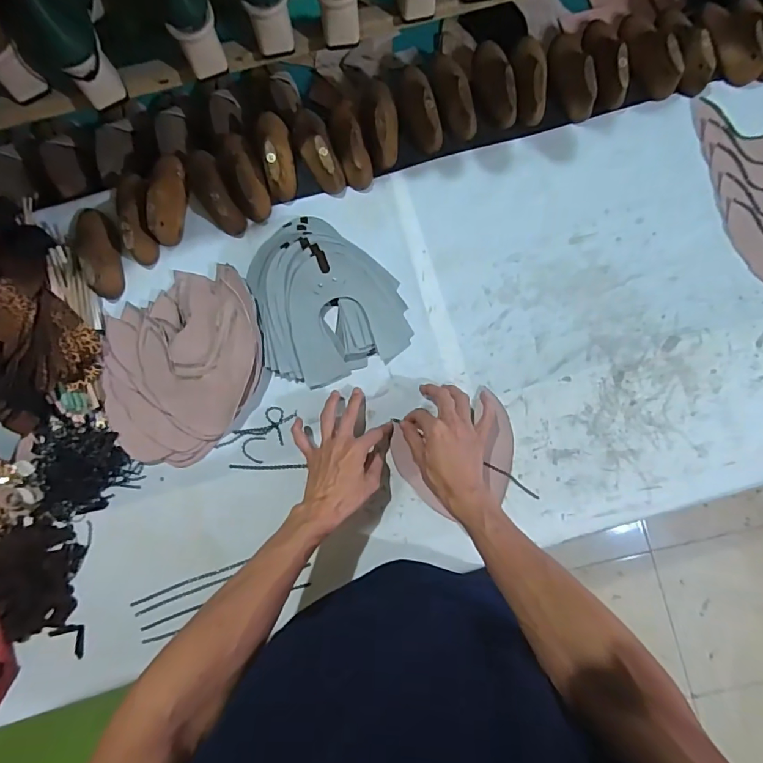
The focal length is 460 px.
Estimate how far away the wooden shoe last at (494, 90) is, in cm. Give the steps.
Opposite edges: (481, 43), (509, 128)
Physical span ≈ 13.2 cm
Span in the image = √((509 − 481)² + (128 − 43)²) = 89 px
Depth = focal length × physical span / span in the image = 460 × 13.2 / 89 = 68.2 cm
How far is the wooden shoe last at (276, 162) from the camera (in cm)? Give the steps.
Opposite edges: (266, 111), (285, 202)
Physical span ≈ 13.6 cm
Span in the image = √((285 − 266)² + (202 − 111)²) = 93 px
Depth = focal length × physical span / span in the image = 460 × 13.6 / 93 = 67.3 cm
